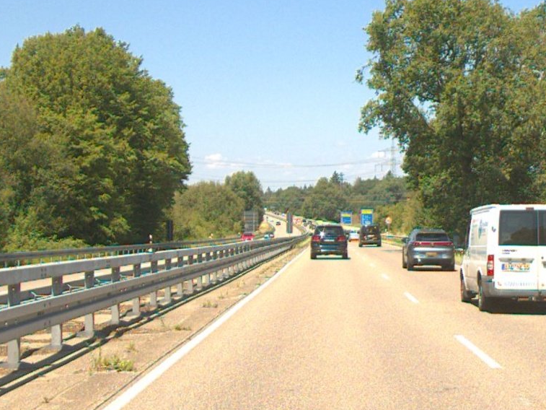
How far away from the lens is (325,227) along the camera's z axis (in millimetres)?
58502

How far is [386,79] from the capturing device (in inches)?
2944

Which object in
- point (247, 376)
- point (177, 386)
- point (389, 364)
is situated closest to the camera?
point (177, 386)

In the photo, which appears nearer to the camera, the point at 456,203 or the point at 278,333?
the point at 278,333

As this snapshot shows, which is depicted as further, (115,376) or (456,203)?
(456,203)

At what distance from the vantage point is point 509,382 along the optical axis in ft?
39.2

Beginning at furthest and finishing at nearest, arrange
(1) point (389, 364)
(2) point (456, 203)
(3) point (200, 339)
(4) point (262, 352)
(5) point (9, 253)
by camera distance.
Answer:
(2) point (456, 203)
(5) point (9, 253)
(3) point (200, 339)
(4) point (262, 352)
(1) point (389, 364)

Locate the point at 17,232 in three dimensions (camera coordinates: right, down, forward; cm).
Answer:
(-1486, 149, 6933)

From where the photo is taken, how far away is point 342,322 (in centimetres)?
2037

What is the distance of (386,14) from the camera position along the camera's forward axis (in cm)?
7818

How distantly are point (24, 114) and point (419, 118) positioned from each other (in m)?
25.7

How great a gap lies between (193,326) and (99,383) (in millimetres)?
7289

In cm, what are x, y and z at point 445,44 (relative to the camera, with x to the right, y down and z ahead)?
(1079, -957, 7229)

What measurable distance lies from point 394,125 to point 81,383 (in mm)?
67297

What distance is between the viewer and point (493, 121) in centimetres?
7044

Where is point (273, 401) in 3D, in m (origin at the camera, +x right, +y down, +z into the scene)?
(0.00, 1.71, 10.66)

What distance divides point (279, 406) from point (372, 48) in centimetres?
6429

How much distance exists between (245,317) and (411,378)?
9299mm

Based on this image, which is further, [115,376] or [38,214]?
[38,214]

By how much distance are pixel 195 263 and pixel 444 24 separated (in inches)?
1843

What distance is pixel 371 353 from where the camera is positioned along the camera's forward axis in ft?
49.1

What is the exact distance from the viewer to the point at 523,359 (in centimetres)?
1415

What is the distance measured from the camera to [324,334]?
58.2 ft
